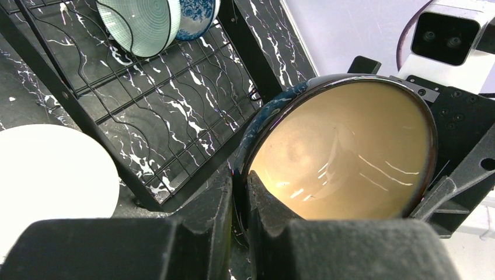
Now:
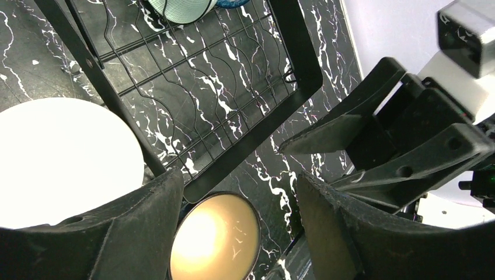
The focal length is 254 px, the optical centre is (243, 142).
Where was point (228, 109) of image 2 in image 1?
[198, 129]
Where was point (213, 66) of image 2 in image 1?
[180, 91]
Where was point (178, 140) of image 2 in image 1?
[152, 160]
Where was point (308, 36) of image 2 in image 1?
[264, 58]
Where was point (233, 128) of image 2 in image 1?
[205, 146]
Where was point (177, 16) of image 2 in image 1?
[142, 51]
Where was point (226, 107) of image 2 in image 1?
[196, 127]
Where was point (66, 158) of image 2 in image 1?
[42, 179]
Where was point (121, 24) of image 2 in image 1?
[91, 61]
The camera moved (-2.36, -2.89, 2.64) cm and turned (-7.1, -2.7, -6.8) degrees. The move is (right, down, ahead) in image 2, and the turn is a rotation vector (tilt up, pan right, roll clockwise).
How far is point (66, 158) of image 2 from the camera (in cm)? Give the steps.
Match in image 1: (42, 179)
Lens distortion: small
Without the rotation = (42, 179) rotated by (7.1, 2.7, 6.8) degrees = (61, 124)
Parallax in y = 124 − 158 = -34 px
Pixels from centre = 124 − 142 = -18 px
Depth = (focal length × move down − pixels from centre × move ahead) / parallax = (254 × (-2.89) − (-18) × 2.64) / (-34) = (-734.06 − (-47.52)) / (-34) = -686.54 / (-34) = 20.2 cm
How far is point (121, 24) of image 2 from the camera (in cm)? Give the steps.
Match in image 1: (91, 61)
Lens distortion: small
Without the rotation = (91, 61) rotated by (7.1, 2.7, 6.8) degrees = (112, 10)
Parallax in y = 10 − 24 = -14 px
Pixels from centre = 10 − 142 = -132 px
Depth = (focal length × move down − pixels from centre × move ahead) / parallax = (254 × (-2.89) − (-132) × 2.64) / (-14) = (-734.06 − (-348.48)) / (-14) = -385.58 / (-14) = 27.5 cm
